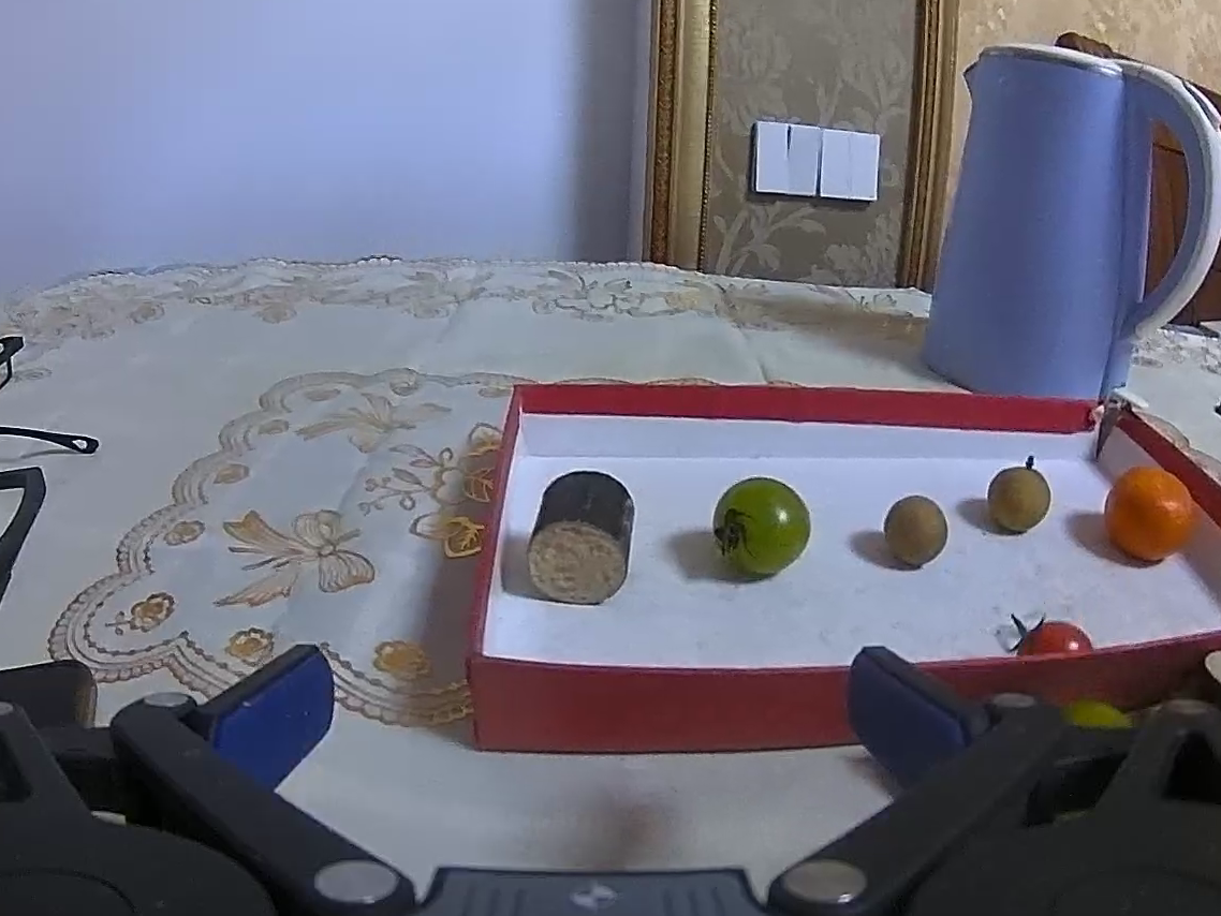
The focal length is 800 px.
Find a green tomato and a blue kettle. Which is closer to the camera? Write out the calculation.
Green tomato: pixel (761, 513), depth ≈ 27.3 cm
Blue kettle: pixel (1041, 305), depth ≈ 43.5 cm
Compare the depths: 27.3 < 43.5
Closer to the camera: green tomato
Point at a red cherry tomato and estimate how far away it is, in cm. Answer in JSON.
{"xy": [1046, 639], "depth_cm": 21.4}
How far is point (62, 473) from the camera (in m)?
0.339
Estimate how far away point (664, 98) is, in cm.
87.7
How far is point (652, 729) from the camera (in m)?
0.203
